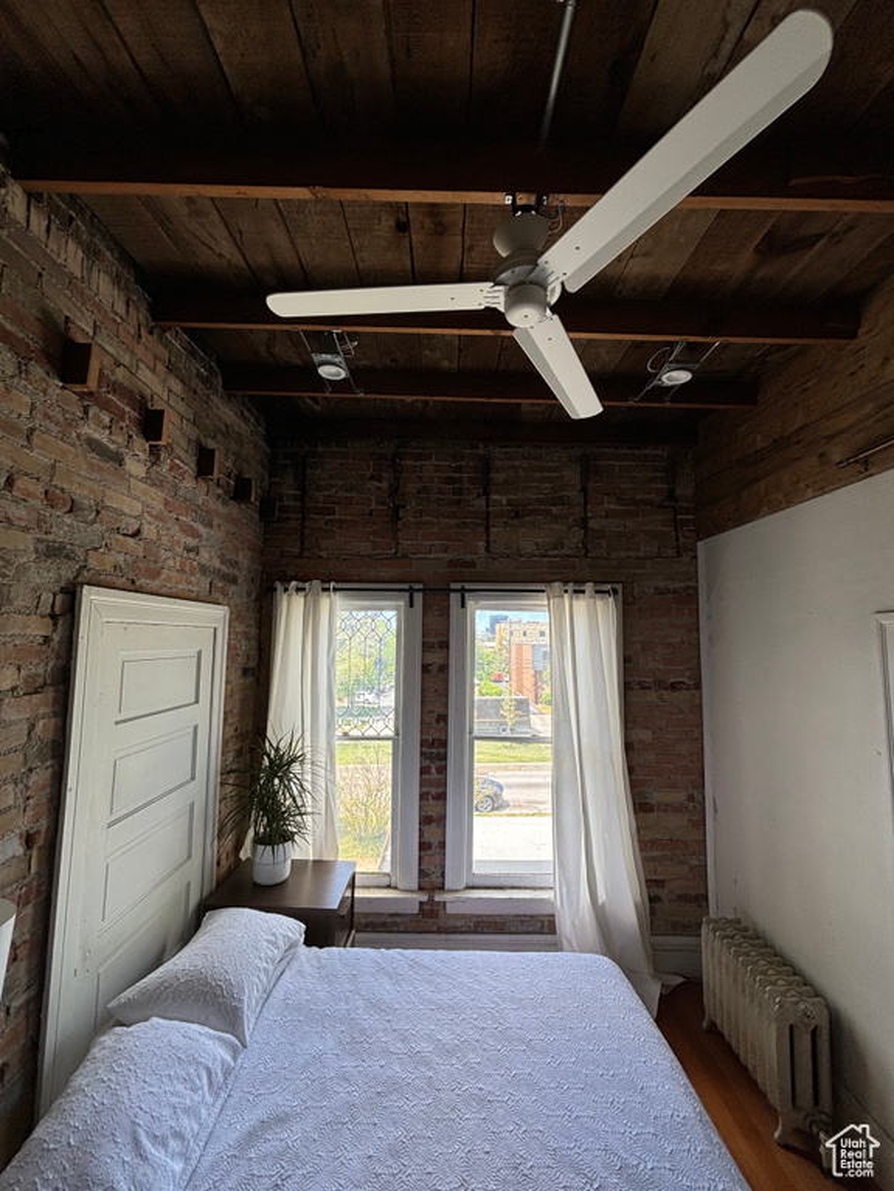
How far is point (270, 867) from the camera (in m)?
2.559
